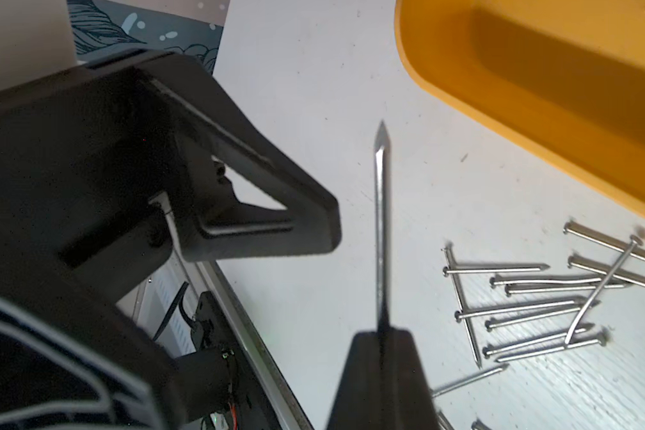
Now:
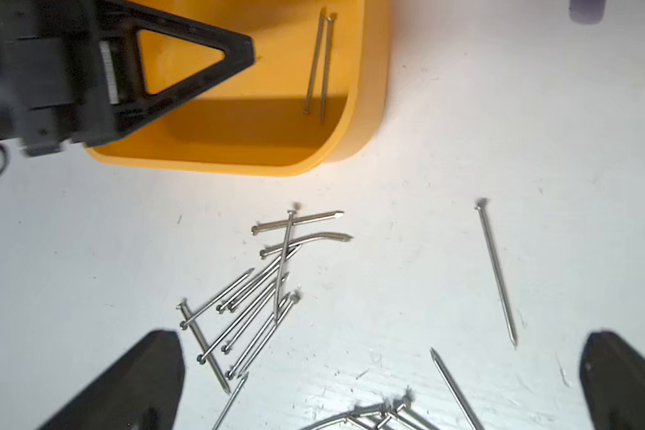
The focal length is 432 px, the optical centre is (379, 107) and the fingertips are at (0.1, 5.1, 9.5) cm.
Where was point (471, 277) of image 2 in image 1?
out of view
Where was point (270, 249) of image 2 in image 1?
[583, 262]
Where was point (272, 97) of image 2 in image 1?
out of view
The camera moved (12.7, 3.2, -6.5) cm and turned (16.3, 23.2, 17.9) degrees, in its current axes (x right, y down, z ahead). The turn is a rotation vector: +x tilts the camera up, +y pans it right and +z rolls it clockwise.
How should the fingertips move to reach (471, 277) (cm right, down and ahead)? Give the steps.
In image 1: out of view, so can't triangulate
Estimated depth ~ 25.9 cm
Right of the camera ~ 5.5 cm
Down from the camera ~ 9.5 cm
Offset = (right, down, depth) - fingertips = (5.5, 9.5, 25.9) - (0.1, 5.1, 9.5) = (5.4, 4.4, 16.4) cm
Between the fingers? no
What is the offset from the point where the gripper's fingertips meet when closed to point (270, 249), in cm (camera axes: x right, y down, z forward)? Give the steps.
In image 1: (583, 262)
Lens distortion: small
Corrected for the turn = (583, 262) rotated by (-16.3, -23.2, -17.9) degrees = (464, 341)
Disparity in x = 464 - 270 = 194 px
Pixels from centre = 464 - 379 = 85 px
Depth = (focal length * move right - pixels from centre * move ahead) / disparity = (432 * 12.7 - 85 * (-6.5)) / 194 = (5486.4 - (-552.5)) / 194 = 6038.9 / 194 = 31.1 cm
Right of the camera ~ -7.9 cm
Down from the camera ~ 9.6 cm
Offset = (right, down, depth) - fingertips = (-7.9, 9.6, 31.1) - (0.1, 5.1, 9.5) = (-8.0, 4.5, 21.6) cm
Between the fingers? no
